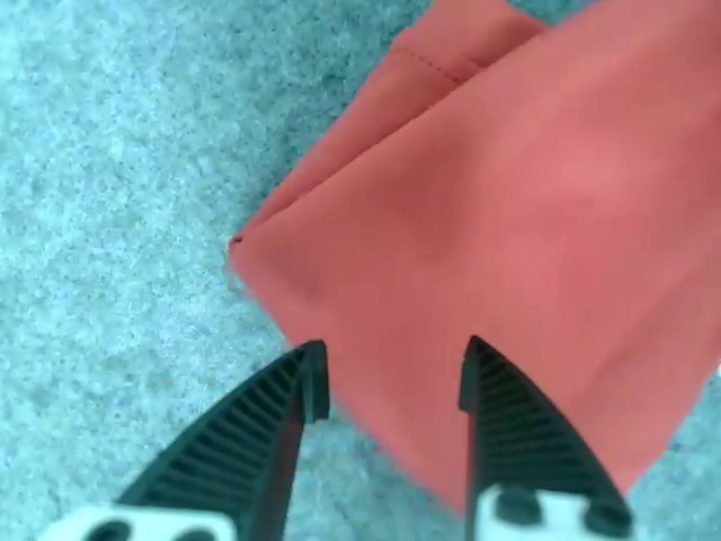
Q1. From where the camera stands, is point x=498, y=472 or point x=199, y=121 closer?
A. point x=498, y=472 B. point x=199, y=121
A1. A. point x=498, y=472

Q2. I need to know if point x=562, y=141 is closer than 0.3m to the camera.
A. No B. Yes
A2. B. Yes

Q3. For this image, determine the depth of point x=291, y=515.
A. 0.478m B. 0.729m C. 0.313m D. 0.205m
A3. D. 0.205m

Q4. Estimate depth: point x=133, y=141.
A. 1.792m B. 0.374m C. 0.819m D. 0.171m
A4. D. 0.171m

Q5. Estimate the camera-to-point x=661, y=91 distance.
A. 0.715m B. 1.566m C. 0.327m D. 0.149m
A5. D. 0.149m

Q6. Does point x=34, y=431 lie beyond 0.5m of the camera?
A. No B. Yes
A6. A. No

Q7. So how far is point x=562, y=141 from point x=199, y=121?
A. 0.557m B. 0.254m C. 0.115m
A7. C. 0.115m

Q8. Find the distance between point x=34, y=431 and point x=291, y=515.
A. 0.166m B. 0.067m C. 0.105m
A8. C. 0.105m

